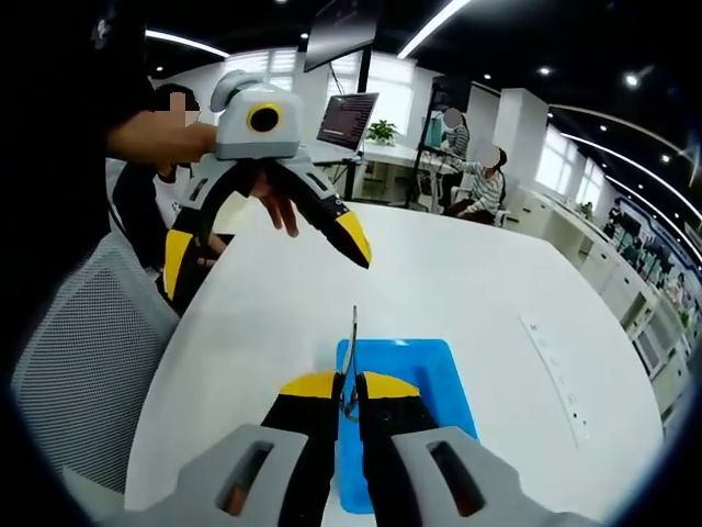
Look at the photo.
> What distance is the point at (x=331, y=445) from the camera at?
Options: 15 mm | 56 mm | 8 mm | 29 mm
56 mm
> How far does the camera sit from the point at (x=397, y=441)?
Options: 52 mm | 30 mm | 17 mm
52 mm
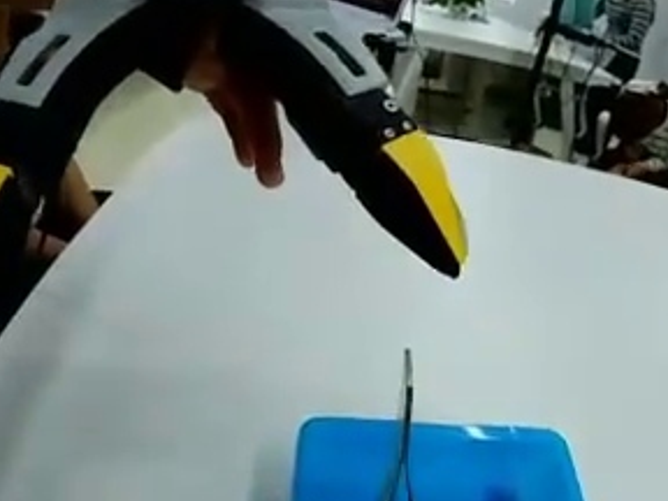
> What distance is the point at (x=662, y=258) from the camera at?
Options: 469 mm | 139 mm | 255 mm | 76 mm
469 mm
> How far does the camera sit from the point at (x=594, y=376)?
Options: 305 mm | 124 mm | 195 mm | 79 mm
305 mm
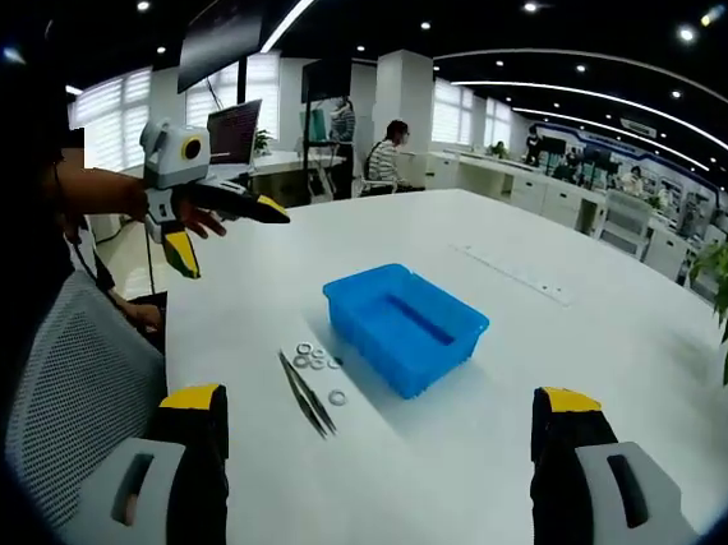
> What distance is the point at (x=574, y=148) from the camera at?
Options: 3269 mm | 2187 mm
3269 mm
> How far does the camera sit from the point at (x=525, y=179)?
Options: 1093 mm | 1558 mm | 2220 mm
2220 mm
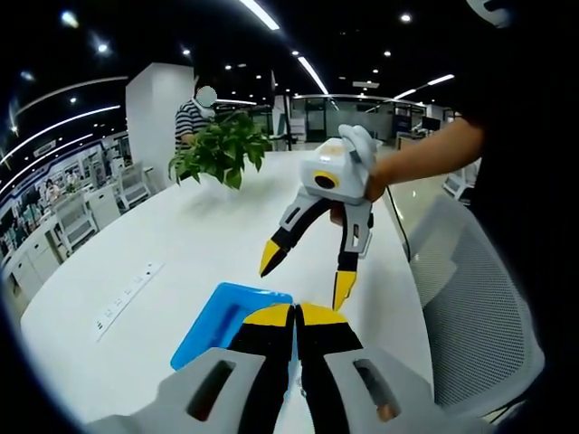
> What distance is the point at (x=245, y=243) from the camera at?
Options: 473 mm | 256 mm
473 mm
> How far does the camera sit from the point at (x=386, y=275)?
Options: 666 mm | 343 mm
343 mm
